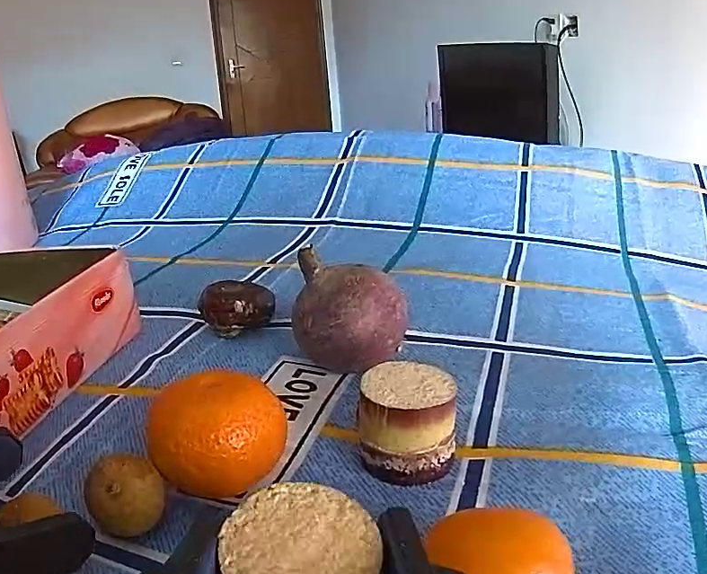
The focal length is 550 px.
1. camera to the purple round fruit @ 350,315 distance pls
Reply in plain English.
219 mm.
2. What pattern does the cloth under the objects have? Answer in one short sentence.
It is blue with a plaid pattern of dark blue, white, green and yellow lines.
3. Has the dark date @ 235,306 got more than 400 mm of space between it and the camera?
No.
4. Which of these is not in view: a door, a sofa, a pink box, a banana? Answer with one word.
Banana
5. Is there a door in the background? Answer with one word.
Yes
6. What depth would a depth sensor at the camera report for point 473,299? Reply in plain English.
Around 304 mm.
7. How far away does point 343,59 sit from the point where this was shot? Reply in plain English.
Somewhere near 4101 mm.
